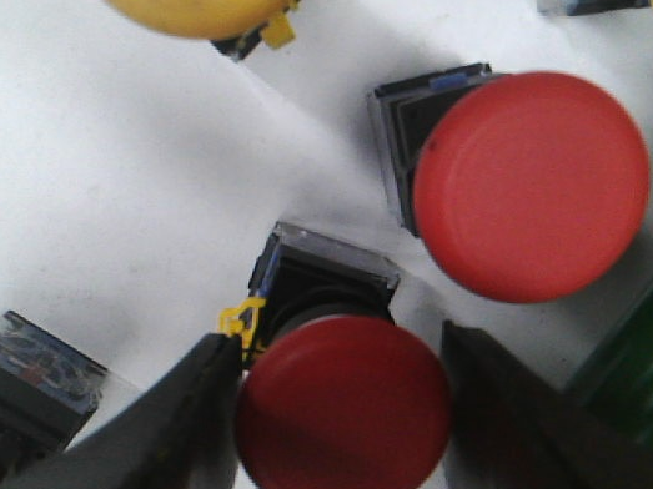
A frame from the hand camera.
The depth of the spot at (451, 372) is 11.9 centimetres.
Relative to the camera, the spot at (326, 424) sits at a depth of 10.7 centimetres.
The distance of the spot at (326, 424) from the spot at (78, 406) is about 8.4 centimetres.
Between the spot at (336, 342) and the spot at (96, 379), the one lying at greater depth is the spot at (96, 379).
